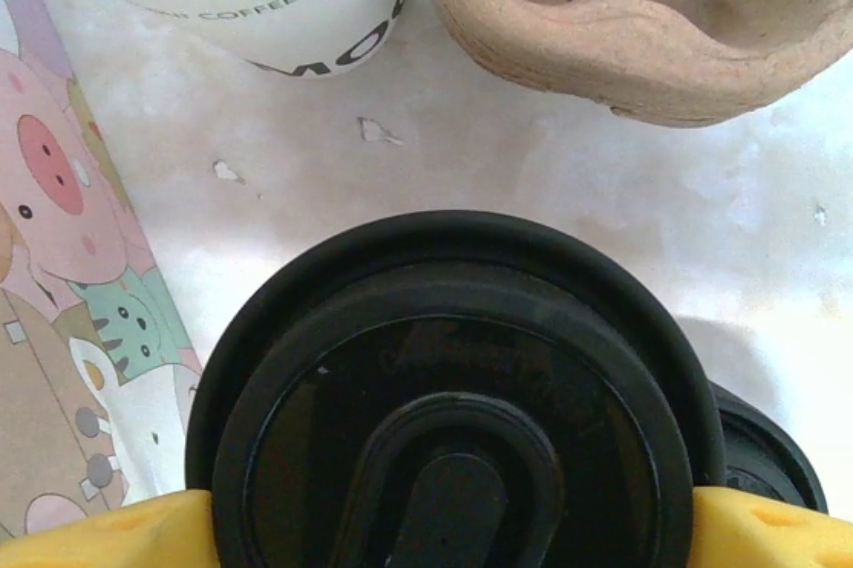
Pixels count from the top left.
(1) Before approaching the pulp carrier near (662, 25), how far must I move horizontally and vertically to be lined up? Roughly is fine. Tell me briefly.
Solution: Correction is 44 mm to the right and 68 mm up.
(2) How far away is the takeout coffee near (455, 423) from the hand's fingertips? Roughly is fine. Tell me briefly.
Solution: The takeout coffee near (455, 423) is 20 mm away.
(3) What is the forward (approach-axis) distance from the jaw tips to the pulp carrier near (662, 25)? Roughly is fine. Tell me briefly.
Solution: Roughly 66 mm ahead of the tips.
